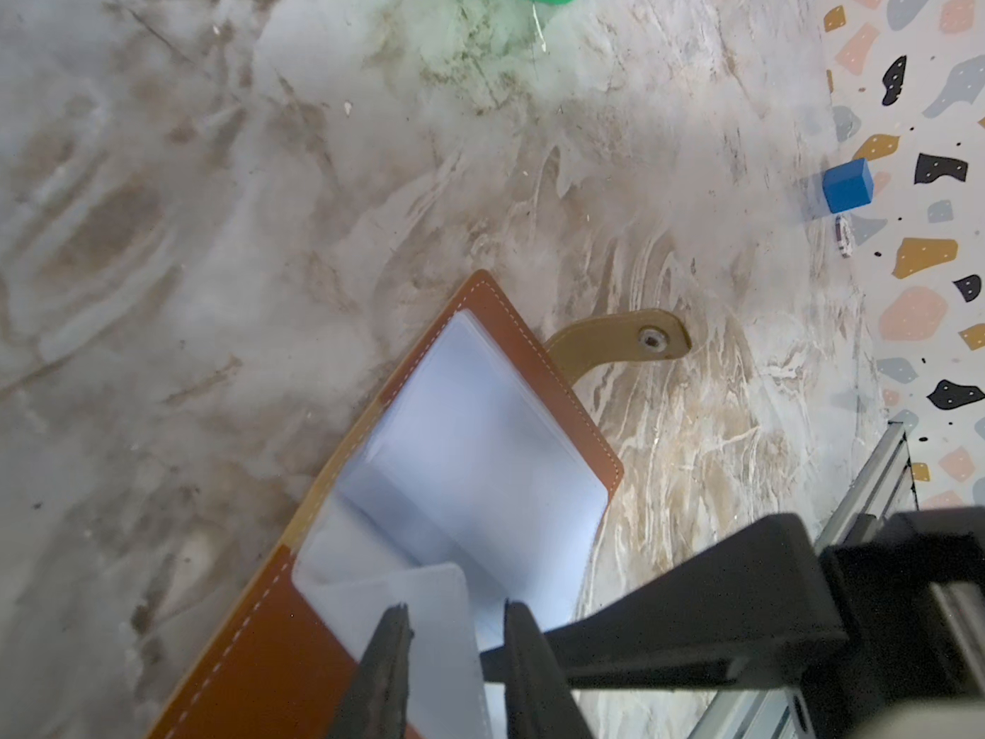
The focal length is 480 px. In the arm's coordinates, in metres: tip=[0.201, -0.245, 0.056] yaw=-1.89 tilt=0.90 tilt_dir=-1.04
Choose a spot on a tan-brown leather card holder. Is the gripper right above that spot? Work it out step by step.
Tan-brown leather card holder: pixel (256, 670)
Going straight down, the gripper lands at: (456, 630)
Error right in the image: about -0.025 m
Error up in the image: about -0.014 m
Image right, in the arm's axes = (cos(yaw), sin(yaw)) = (cos(-1.89), sin(-1.89)) = (-0.314, -0.949)
Image up, in the arm's axes = (-sin(yaw), cos(yaw)) = (0.949, -0.314)
Move = error right * image right + error up * image up = -0.025 * (-0.314, -0.949) + (-0.014) * (0.949, -0.314) = (-0.005, 0.028) m
Target = tip + move = (0.201, -0.245) + (-0.005, 0.028) = (0.196, -0.217) m
Distance to move = sqrt((-0.005)^2 + 0.028^2) = 0.028 m
Lined up (within 0.02 m)? 0.028 >= 0.02, so no
